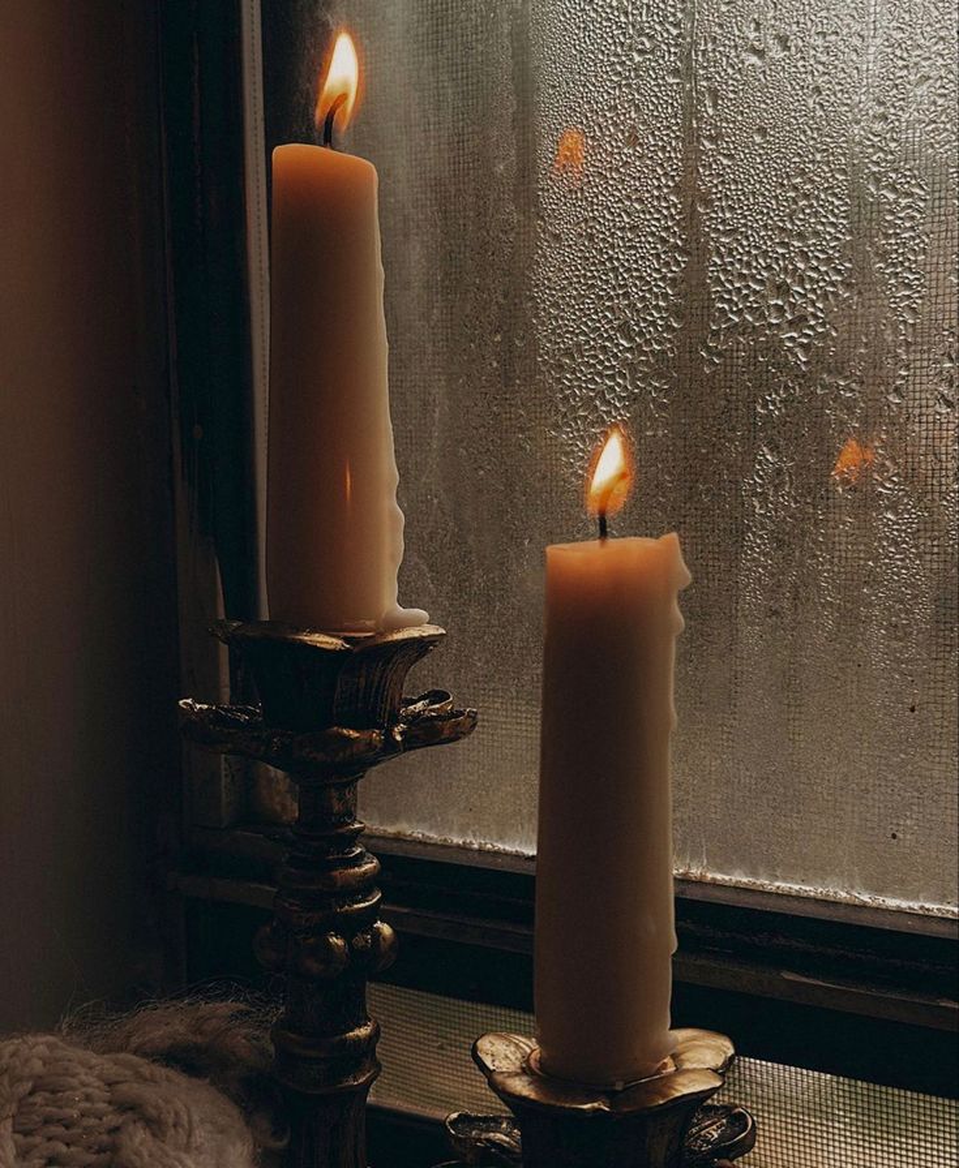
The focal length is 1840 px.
Of the two objects, the candle at pixel (x=608, y=798) and the candle flame at pixel (x=339, y=82), the larger is the candle.
Seen from the camera, of the candle flame at pixel (x=339, y=82) and the candle at pixel (x=608, y=798) the further one is the candle flame.
Side to side, the width of the candle at pixel (x=608, y=798) is about 22 millimeters.
The breadth of the candle flame at pixel (x=339, y=82) is about 7 millimeters.
